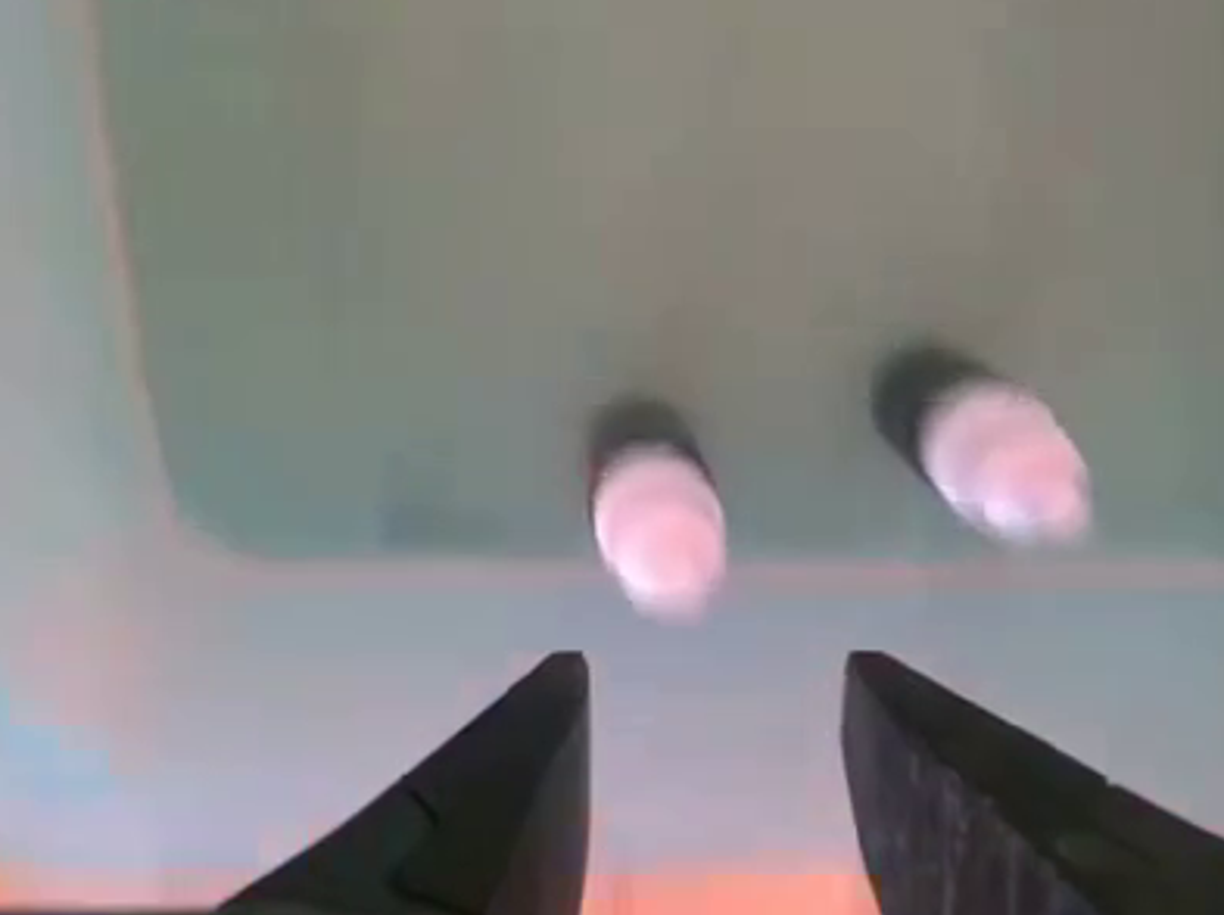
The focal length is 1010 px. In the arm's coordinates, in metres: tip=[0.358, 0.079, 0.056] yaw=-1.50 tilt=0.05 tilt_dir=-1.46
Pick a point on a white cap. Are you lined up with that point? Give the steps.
White cap: pixel (658, 511)
Going straight down, the gripper lands at: (672, 607)
Error right in the picture: about -0.003 m
Error up in the picture: about 0.013 m
Picture right, in the arm's axes = (cos(yaw), sin(yaw)) = (cos(-1.50), sin(-1.50)) = (0.071, -0.997)
Picture up, in the arm's axes = (-sin(yaw), cos(yaw)) = (0.997, 0.071)
Move = error right * picture right + error up * picture up = -0.003 * (0.071, -0.997) + 0.013 * (0.997, 0.071) = (0.013, 0.004) m
Target = tip + move = (0.358, 0.079) + (0.013, 0.004) = (0.371, 0.083) m
Distance to move = sqrt(0.013^2 + 0.004^2) = 0.014 m
Lined up (within 0.02 m)? 0.014 < 0.02, so yes
